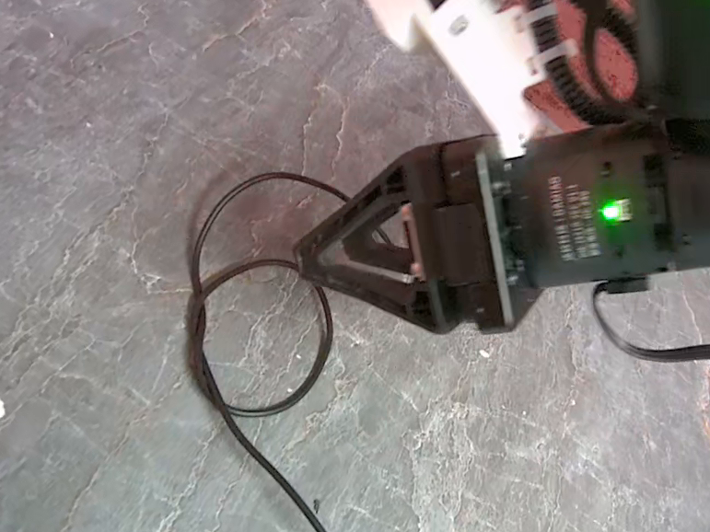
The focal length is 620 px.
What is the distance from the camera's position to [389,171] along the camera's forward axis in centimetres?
23.7

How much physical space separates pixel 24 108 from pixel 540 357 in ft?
1.006

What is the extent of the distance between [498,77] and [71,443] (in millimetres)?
210

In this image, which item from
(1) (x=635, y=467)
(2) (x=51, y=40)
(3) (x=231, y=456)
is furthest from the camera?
(2) (x=51, y=40)

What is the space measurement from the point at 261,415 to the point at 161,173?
5.40 inches

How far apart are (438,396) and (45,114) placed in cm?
24.1

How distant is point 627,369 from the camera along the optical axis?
1.326 feet

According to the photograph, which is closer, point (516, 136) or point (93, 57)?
point (516, 136)

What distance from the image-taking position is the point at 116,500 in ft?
0.842

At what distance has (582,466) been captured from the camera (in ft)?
1.126

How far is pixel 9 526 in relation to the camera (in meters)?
0.241

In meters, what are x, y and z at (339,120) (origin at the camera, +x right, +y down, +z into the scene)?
(-0.006, -0.092, 0.436)

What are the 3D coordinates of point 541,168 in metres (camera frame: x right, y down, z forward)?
(0.069, -0.033, 0.220)

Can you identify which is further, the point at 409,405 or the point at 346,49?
the point at 346,49

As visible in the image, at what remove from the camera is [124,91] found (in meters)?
0.379

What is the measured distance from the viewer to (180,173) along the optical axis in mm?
360

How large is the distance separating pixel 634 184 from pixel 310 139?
0.247 meters

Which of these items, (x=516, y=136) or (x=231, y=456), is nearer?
(x=516, y=136)

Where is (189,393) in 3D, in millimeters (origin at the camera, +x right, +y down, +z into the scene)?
(-69, 53, 290)

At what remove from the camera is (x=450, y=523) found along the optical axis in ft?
0.968

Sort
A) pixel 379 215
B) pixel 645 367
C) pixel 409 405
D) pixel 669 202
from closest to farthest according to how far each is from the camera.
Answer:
pixel 669 202 → pixel 379 215 → pixel 409 405 → pixel 645 367

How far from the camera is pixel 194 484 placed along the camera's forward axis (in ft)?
0.882

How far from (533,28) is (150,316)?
0.205 metres
